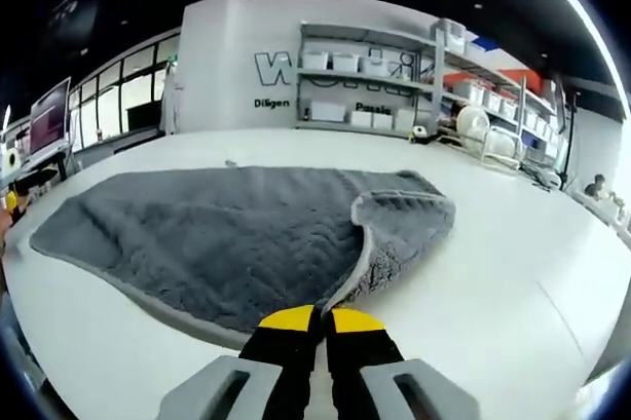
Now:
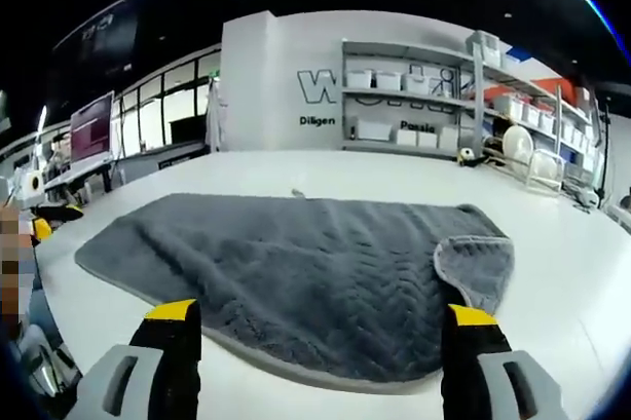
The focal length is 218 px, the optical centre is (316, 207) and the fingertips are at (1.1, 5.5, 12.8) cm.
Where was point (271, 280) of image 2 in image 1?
[182, 236]
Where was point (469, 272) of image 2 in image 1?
[393, 225]
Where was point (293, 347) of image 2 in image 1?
[182, 293]
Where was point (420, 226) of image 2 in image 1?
[349, 188]
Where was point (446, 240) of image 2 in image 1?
[368, 193]
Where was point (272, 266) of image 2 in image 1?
[186, 222]
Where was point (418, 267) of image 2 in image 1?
[336, 222]
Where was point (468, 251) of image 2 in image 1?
[394, 205]
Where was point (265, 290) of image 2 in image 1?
[175, 244]
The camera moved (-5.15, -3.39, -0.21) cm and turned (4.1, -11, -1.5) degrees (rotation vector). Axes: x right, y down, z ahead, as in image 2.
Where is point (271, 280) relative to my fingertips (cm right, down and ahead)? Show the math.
Same point in image 1: (182, 236)
Lens distortion: too large to triangulate
Depth by eye ≈ 20.6 cm
Right of the camera ≈ -4.4 cm
Down from the camera ≈ 7.3 cm
Offset = (right, down, depth) − fingertips = (-4.4, 7.3, 20.6) − (1.1, 5.5, 12.8) = (-5.5, 1.8, 7.8) cm
Would the fingertips close on that exact spot? no
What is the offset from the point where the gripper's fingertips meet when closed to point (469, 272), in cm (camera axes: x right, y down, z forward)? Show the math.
Same point in image 1: (393, 225)
Lens distortion: too large to triangulate
Depth by eye ≈ 19.0 cm
Right of the camera ≈ 17.0 cm
Down from the camera ≈ 7.2 cm
Offset = (right, down, depth) − fingertips = (17.0, 7.2, 19.0) − (1.1, 5.5, 12.8) = (15.9, 1.7, 6.2) cm
Would the fingertips close on that exact spot? no
